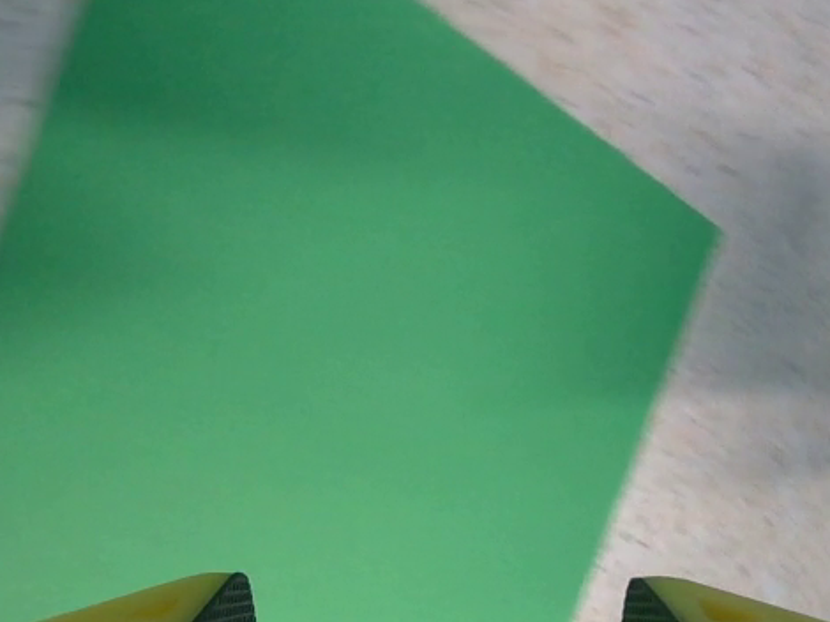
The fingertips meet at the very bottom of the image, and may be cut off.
Which way is the sheet at (306, 393), left or right of the gripper jaws?
Options: right | left
left
How far ahead along the tool axis is the sheet at (306, 393) from the TCP?
Options: 146 millimeters | 71 millimeters
71 millimeters
